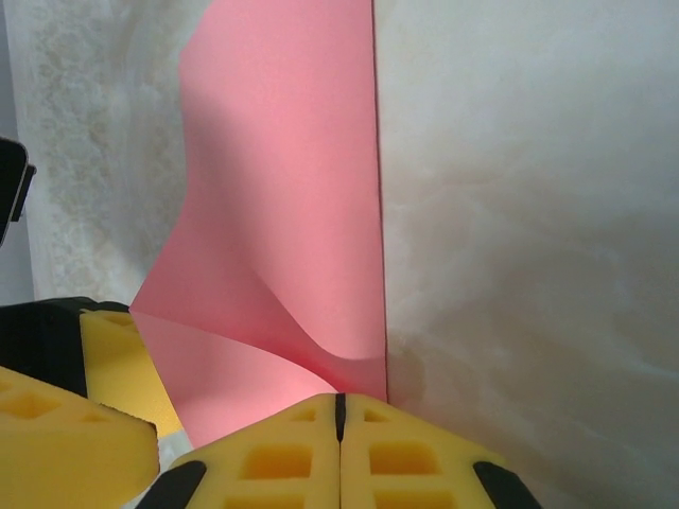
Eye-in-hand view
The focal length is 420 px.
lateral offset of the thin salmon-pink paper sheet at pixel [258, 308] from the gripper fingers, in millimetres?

About 26 mm to the left.

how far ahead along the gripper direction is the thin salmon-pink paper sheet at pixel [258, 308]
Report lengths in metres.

0.042 m ahead.

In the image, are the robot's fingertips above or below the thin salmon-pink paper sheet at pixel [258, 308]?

In the image, the robot's fingertips are below the thin salmon-pink paper sheet at pixel [258, 308].

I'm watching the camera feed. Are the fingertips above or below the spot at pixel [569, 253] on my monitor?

In the photo, the fingertips are below the spot at pixel [569, 253].

